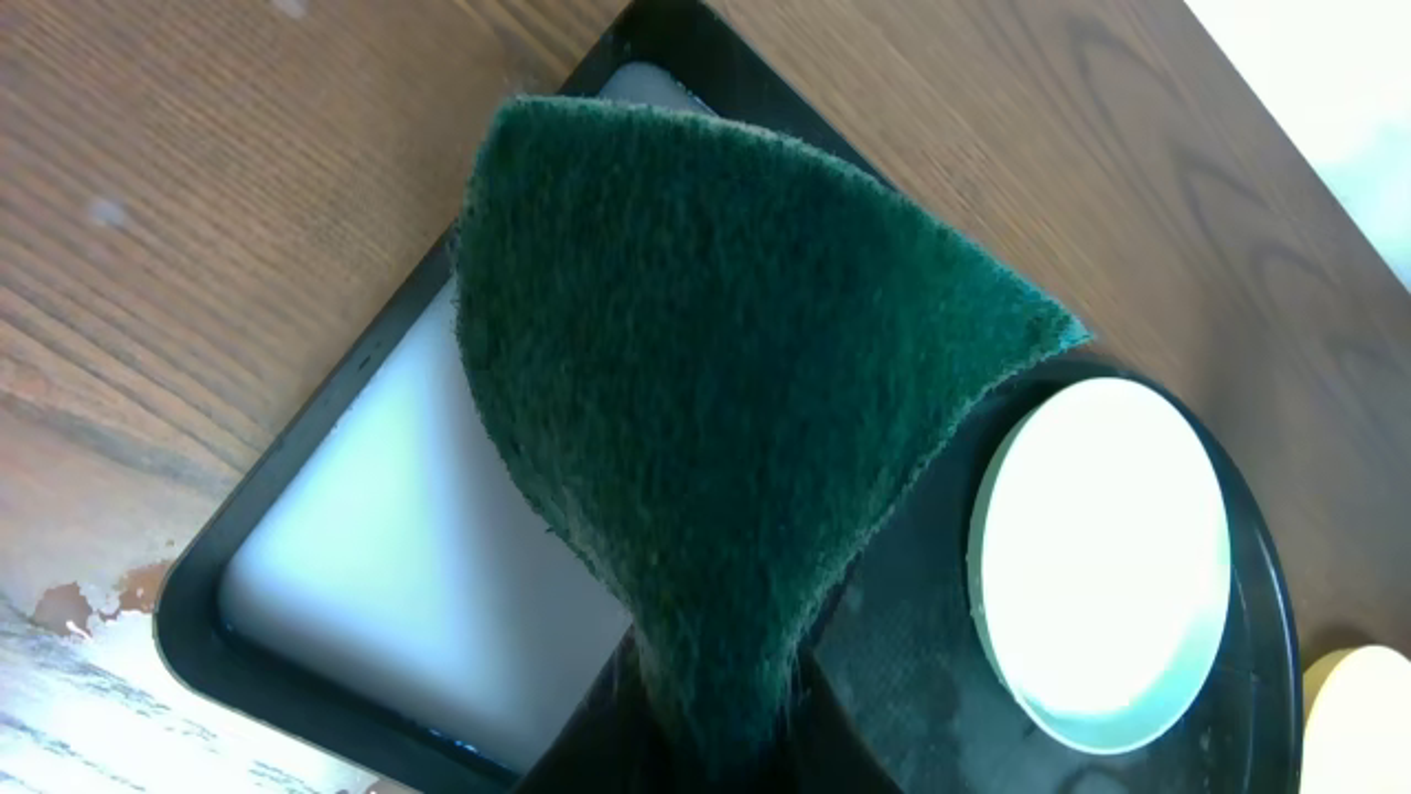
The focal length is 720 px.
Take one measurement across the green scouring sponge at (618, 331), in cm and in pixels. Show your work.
Real size ≈ 5.0 cm
Edge pixels: (464, 211), (874, 532)
Apparent size = sqrt((874 - 464)^2 + (532 - 211)^2) = 521 px
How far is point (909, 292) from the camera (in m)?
0.064
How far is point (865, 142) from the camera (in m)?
0.342
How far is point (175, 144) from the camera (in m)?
0.223
